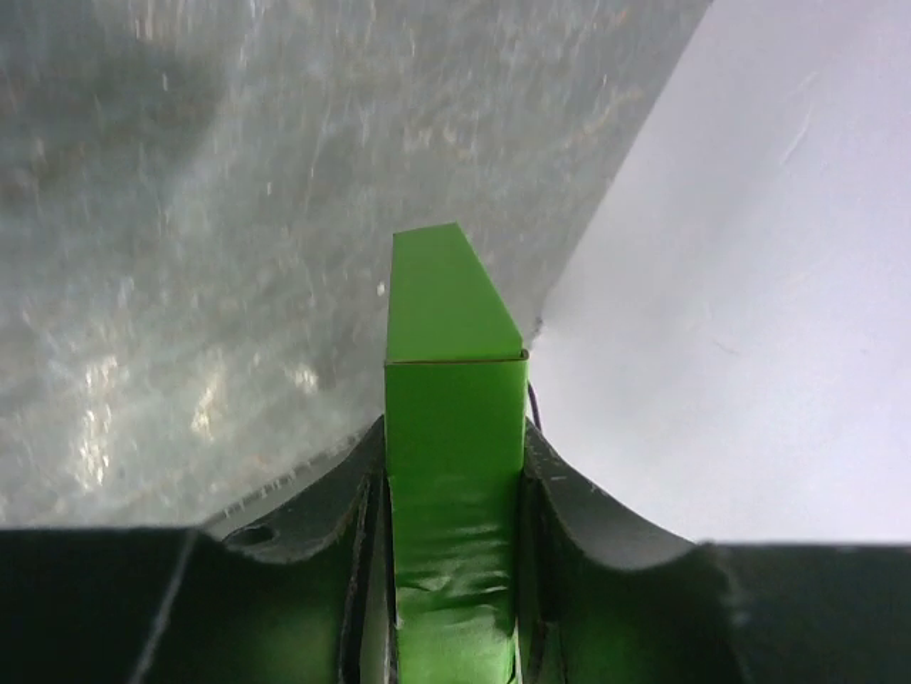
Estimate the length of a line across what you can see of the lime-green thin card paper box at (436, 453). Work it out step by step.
Actual size ≈ 2.4 cm
Opposite edges: (387, 453), (523, 453)
Size in pixels = 523 - 387 = 136 px
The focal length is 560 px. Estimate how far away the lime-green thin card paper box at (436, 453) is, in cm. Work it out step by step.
Depth = focal length * actual size / size in pixels = 560 * 2.4 / 136 = 9.9 cm
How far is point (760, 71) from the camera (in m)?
0.65
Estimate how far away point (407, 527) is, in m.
0.10
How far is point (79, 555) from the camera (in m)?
0.03
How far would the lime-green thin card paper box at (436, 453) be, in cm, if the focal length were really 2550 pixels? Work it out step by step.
Depth = focal length * actual size / size in pixels = 2550 * 2.4 / 136 = 45.0 cm
